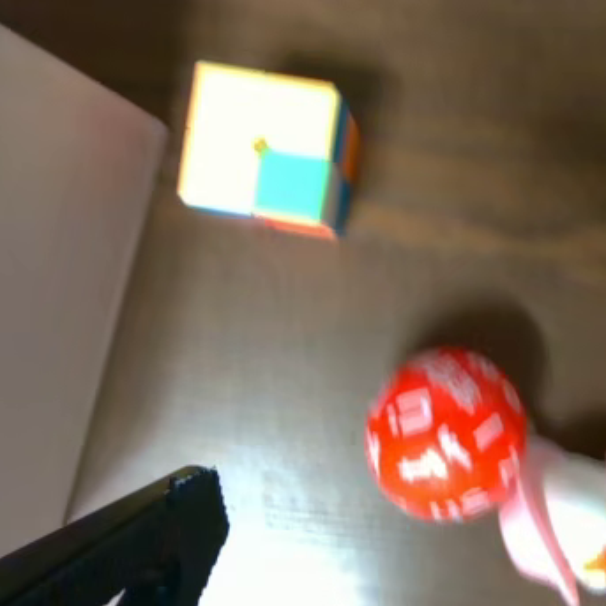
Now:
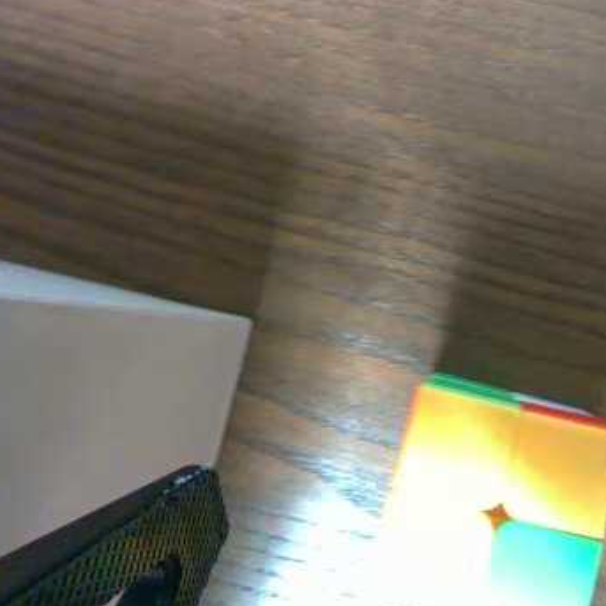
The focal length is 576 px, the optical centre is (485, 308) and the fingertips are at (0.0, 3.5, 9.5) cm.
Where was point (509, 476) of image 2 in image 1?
[265, 121]
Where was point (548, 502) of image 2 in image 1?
[292, 136]
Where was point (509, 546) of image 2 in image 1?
[269, 166]
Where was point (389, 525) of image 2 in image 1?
[192, 154]
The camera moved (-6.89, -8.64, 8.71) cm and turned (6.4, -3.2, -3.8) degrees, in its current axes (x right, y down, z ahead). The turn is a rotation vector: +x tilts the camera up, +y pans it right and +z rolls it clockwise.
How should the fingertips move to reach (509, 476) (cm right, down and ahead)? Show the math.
Same point in image 1: (265, 121)
Lens distortion: small
Without the rotation = (265, 121) rotated by (-6.4, 3.2, 3.8) degrees = (317, 180)
Disparity in y = 180 - 476 = -296 px
Pixels from centre = 180 - 308 = -128 px
Depth = (focal length × move down - pixels from centre × move ahead) / disparity = (576 × (-8.64) - (-128) × 8.71) / (-296) = (-4976.64 - (-1114.88)) / (-296) = -3861.76 / (-296) = 13.0 cm
Right of the camera = (x - centre x) × depth / focal length = (509 - 485) × 13.0 / 576 = 0.5 cm
Down from the camera = (y - centre y) × depth / focal length = (476 - 308) × 13.0 / 576 = 3.8 cm
Offset = (right, down, depth) - fingertips = (0.5, 3.8, 13.0) - (0.0, 3.5, 9.5) = (0.5, 0.3, 3.5) cm
Between the fingers? no
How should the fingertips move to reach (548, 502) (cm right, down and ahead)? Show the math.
Same point in image 1: (292, 136)
Lens distortion: small
Without the rotation = (292, 136) rotated by (-6.4, 3.2, 3.8) degrees = (341, 196)
Disparity in y = 196 - 502 = -306 px
Pixels from centre = 196 - 308 = -112 px
Depth = (focal length × move down - pixels from centre × move ahead) / disparity = (576 × (-8.64) - (-112) × 8.71) / (-306) = (-4976.64 - (-975.52)) / (-306) = -4001.12 / (-306) = 13.1 cm
Right of the camera = (x - centre x) × depth / focal length = (548 - 485) × 13.1 / 576 = 1.4 cm
Down from the camera = (y - centre y) × depth / focal length = (502 - 308) × 13.1 / 576 = 4.4 cm
Offset = (right, down, depth) - fingertips = (1.4, 4.4, 13.1) - (0.0, 3.5, 9.5) = (1.4, 0.9, 3.6) cm
Between the fingers? no
